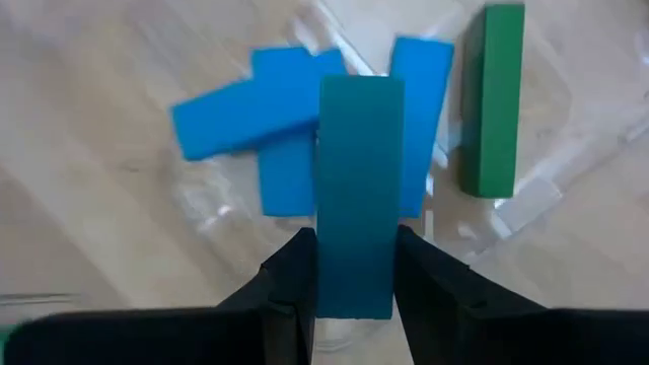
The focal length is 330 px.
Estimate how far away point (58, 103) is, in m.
0.18
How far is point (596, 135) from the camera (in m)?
0.15
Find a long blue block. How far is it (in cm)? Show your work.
Pixel: (422, 57)
Edge pixels: (402, 216), (424, 40)
Size in the image = sqrt((424 - 402)**2 + (216 - 40)**2) = 177 px
Real size ~ 7.4 cm
Distance from the camera = focal length * real size / size in the image = 330 * 7.4 / 177 = 13.8 cm
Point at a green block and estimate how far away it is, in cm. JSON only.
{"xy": [494, 34], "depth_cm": 12.6}
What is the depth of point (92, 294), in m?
0.19
